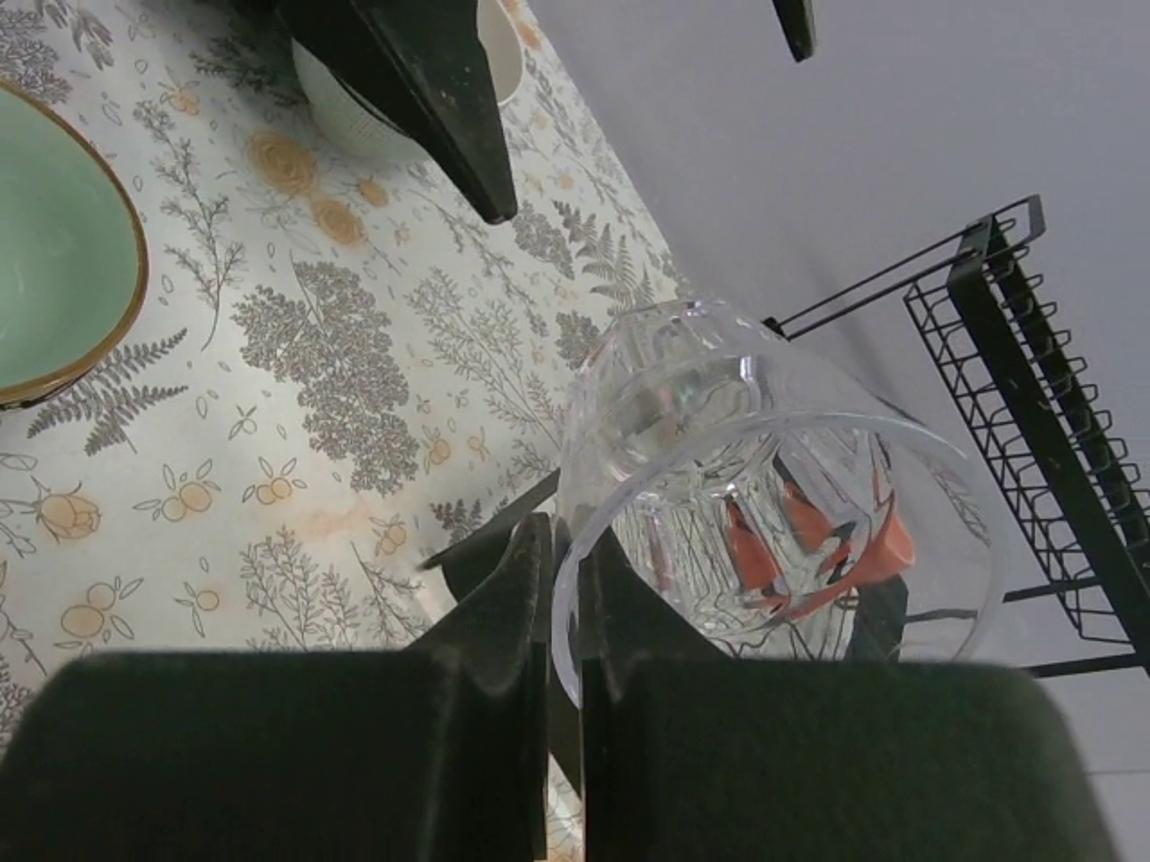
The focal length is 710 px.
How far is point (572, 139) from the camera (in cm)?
62.0
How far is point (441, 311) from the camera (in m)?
0.429
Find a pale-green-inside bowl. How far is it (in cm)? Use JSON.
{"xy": [74, 252], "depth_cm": 22.8}
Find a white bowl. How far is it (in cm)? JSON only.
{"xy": [362, 133], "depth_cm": 37.7}
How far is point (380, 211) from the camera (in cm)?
42.3
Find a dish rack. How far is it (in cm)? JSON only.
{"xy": [1012, 372], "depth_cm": 34.9}
